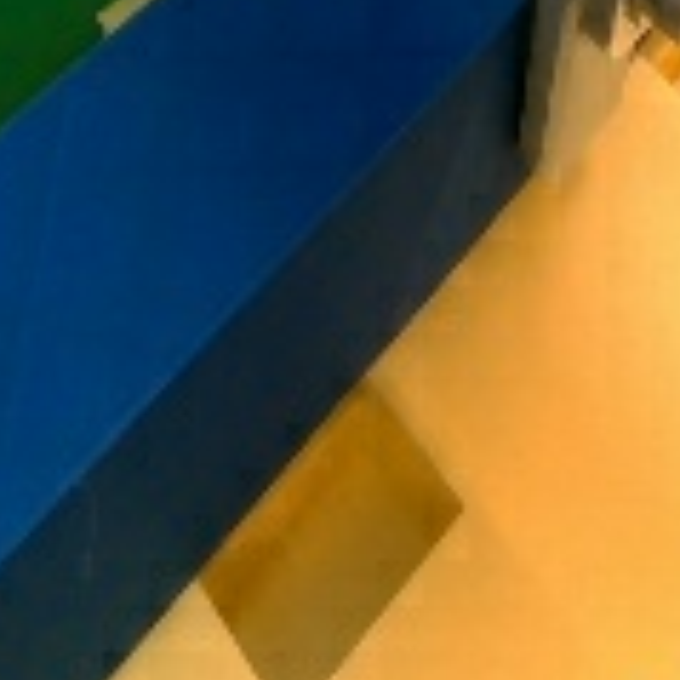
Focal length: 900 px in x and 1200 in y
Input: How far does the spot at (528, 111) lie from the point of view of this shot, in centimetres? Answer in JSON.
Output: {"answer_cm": 11.6}
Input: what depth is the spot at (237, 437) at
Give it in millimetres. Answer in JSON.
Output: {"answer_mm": 109}
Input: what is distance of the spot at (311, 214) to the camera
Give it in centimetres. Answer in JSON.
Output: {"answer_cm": 9.8}
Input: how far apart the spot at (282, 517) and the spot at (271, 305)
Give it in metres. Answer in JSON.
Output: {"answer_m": 0.059}
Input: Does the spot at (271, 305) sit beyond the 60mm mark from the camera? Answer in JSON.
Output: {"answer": true}
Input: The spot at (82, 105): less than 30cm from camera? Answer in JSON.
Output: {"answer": true}
